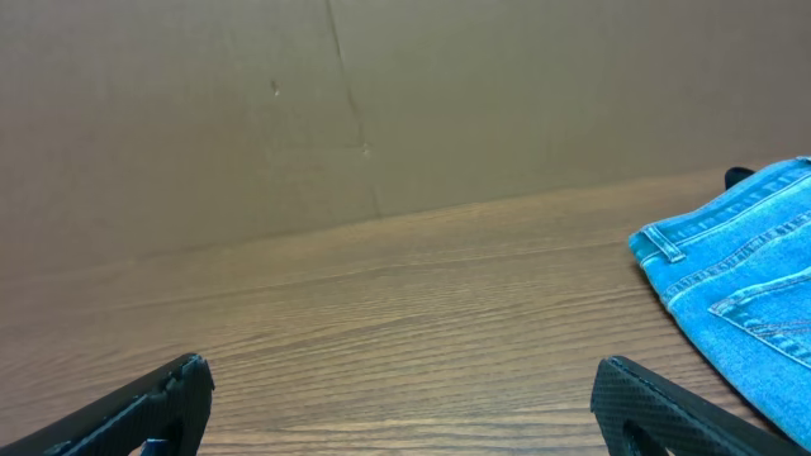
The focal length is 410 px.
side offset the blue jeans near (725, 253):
268 mm to the right
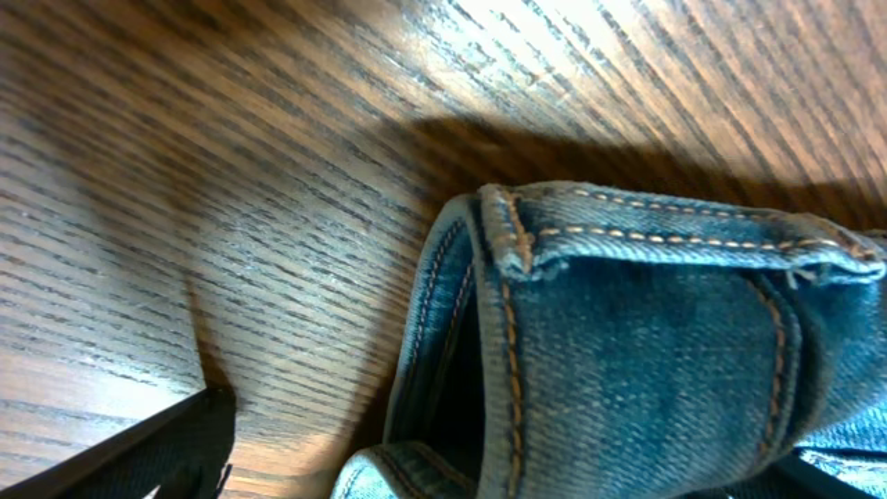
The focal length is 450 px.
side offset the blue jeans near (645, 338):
27 mm to the right
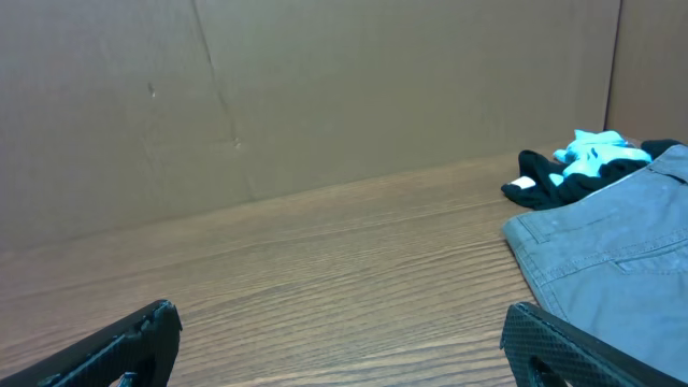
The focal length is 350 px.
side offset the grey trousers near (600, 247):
242 mm to the right
